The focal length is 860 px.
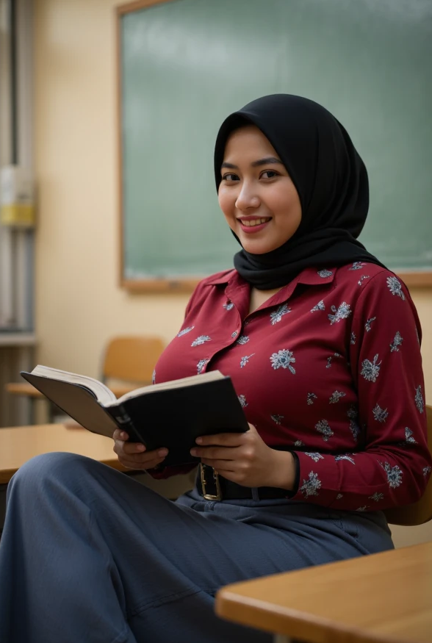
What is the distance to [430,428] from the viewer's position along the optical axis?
1.53 meters

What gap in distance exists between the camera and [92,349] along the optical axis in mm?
4772

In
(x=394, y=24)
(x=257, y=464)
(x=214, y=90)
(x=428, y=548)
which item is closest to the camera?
(x=428, y=548)

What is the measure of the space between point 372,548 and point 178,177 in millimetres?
2956

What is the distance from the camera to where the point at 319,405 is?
145 cm

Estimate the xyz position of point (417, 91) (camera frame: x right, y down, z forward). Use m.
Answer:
(0.71, -0.81, 3.04)

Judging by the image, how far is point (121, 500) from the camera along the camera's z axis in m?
1.25

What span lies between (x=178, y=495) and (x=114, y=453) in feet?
0.66

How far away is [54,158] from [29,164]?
221 mm

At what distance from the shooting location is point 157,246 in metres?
4.26

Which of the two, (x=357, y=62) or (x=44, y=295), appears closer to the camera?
(x=357, y=62)

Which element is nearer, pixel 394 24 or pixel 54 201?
pixel 394 24

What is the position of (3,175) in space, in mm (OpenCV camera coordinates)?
(-1237, -850, 5015)

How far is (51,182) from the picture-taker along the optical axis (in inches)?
197

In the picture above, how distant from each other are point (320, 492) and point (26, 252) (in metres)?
4.09

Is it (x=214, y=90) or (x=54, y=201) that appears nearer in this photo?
(x=214, y=90)

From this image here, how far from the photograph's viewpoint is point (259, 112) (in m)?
1.62

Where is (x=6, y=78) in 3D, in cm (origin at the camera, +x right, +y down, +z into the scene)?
(-126, -146, 518)

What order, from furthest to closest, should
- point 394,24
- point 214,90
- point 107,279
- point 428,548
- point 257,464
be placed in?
point 107,279, point 214,90, point 394,24, point 257,464, point 428,548

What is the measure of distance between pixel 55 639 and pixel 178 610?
192 mm

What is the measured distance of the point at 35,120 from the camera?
5.15 metres

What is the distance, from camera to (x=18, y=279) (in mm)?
5225

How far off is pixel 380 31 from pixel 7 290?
289 cm
